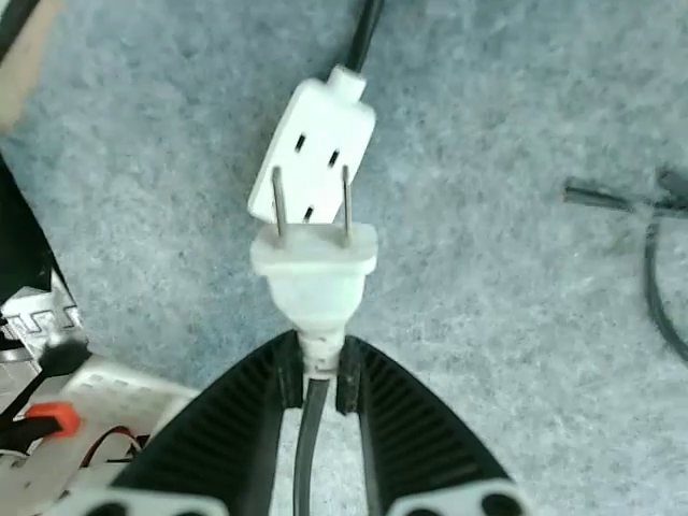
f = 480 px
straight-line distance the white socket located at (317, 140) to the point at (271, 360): 7.4 centimetres
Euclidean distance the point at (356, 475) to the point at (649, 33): 23.6 centimetres
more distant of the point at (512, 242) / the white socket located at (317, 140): The point at (512, 242)
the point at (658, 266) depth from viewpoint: 19.0 centimetres
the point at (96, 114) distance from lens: 17.3 centimetres
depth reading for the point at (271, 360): 11.6 centimetres
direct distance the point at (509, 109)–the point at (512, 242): 5.2 centimetres
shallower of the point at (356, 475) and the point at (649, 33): The point at (649, 33)
